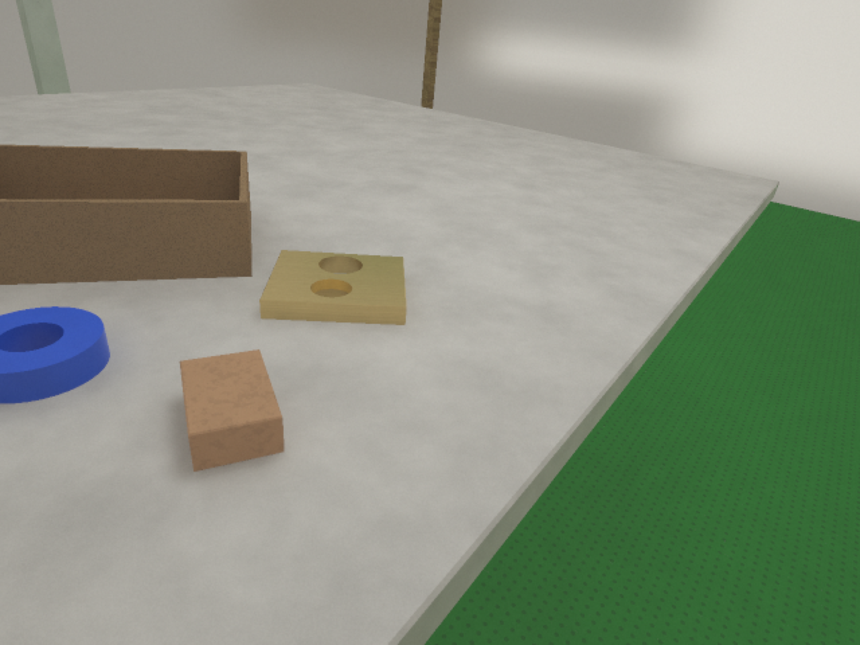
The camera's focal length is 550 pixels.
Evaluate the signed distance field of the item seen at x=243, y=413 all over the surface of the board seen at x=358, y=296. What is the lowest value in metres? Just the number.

0.074

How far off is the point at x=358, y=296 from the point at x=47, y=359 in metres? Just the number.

0.187

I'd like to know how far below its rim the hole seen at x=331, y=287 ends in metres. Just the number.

0.008

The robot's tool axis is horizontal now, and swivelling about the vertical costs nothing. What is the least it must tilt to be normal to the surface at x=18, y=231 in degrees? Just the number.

0

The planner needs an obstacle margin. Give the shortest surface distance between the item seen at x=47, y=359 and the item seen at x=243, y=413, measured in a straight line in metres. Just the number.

0.055

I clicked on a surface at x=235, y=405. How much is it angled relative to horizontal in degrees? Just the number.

0

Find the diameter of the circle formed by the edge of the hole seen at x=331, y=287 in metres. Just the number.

0.030

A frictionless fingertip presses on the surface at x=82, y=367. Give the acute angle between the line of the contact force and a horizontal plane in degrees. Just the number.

0

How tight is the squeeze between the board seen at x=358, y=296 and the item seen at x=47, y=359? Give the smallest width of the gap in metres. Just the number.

0.093

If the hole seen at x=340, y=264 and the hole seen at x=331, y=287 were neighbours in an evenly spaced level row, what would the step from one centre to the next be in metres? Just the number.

0.043

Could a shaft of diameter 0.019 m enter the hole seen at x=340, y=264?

yes

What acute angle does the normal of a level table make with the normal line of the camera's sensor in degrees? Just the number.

61

